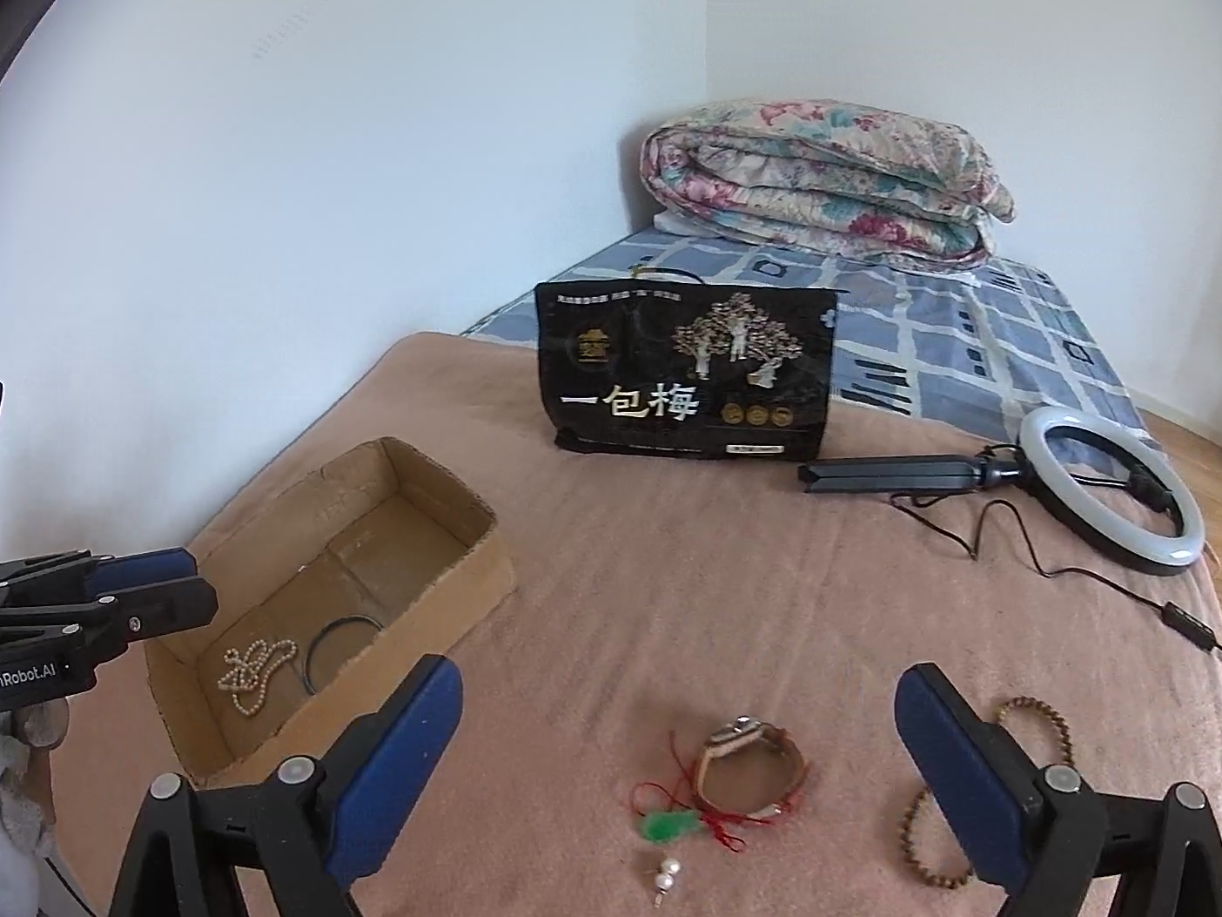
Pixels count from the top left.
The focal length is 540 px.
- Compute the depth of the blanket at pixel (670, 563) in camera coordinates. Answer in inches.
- 14.5 inches
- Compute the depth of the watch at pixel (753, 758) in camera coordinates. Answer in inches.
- 10.4 inches
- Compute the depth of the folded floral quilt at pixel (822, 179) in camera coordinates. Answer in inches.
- 33.9 inches
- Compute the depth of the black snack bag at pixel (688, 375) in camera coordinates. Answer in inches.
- 16.3 inches
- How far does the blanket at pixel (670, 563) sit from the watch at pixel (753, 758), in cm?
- 14.9 centimetres
